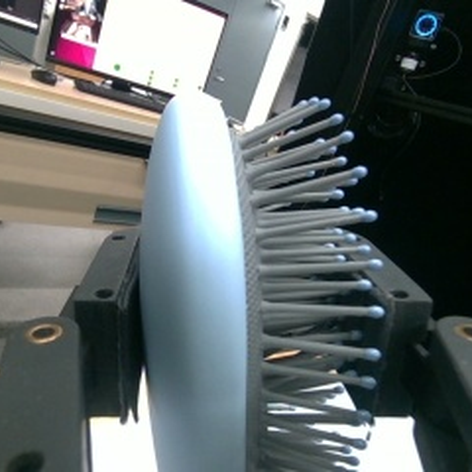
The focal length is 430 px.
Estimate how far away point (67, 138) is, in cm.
93.8
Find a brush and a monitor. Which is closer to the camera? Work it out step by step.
Brush: at (231, 215), depth ~ 7.5 cm
Monitor: at (138, 42), depth ~ 154.4 cm
Compare the depths: 7.5 < 154.4
Answer: brush
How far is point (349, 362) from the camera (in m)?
0.084
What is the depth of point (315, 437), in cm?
8.0
